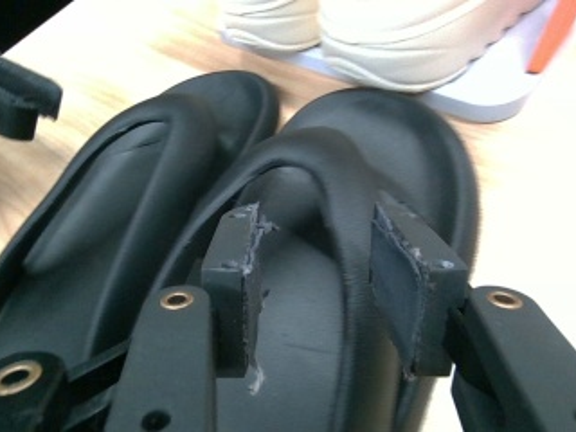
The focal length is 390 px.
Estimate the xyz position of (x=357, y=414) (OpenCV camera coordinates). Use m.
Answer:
(0.018, 0.052, 0.102)

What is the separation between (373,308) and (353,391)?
2.1 cm

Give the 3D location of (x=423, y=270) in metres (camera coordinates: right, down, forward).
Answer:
(0.025, 0.010, 0.073)

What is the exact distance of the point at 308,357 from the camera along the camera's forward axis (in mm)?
160

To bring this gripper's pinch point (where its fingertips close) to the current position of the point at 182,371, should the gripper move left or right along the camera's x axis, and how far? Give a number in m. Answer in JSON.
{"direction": "left", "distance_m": 0.023}

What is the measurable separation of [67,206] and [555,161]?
25.2cm

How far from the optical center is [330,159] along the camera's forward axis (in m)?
0.15

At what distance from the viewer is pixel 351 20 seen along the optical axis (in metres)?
0.19

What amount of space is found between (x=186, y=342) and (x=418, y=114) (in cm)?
17.8

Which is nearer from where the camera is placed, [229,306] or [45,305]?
[229,306]

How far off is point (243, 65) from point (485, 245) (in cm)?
21.2

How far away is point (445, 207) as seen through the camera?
17.6 centimetres

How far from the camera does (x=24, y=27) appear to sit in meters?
0.44

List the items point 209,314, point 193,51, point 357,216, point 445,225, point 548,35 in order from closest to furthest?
point 209,314
point 357,216
point 445,225
point 548,35
point 193,51

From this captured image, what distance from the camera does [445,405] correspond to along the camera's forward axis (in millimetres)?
146

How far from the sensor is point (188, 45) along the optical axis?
12.98 inches

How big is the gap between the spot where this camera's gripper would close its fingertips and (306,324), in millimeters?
67

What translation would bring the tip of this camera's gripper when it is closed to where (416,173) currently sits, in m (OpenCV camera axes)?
(0.053, -0.027, 0.075)

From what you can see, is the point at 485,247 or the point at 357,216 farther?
the point at 485,247

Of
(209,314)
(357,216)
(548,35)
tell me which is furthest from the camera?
(548,35)

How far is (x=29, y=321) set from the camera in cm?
18.6

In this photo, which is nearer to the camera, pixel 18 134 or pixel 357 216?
pixel 357 216

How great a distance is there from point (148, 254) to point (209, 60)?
0.20m

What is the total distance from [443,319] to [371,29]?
0.16 meters

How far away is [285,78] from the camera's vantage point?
10.77 inches

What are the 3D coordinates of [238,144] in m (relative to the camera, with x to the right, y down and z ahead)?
(-0.028, -0.040, 0.219)

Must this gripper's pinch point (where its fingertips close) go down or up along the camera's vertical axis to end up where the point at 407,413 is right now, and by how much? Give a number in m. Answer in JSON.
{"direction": "down", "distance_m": 0.060}
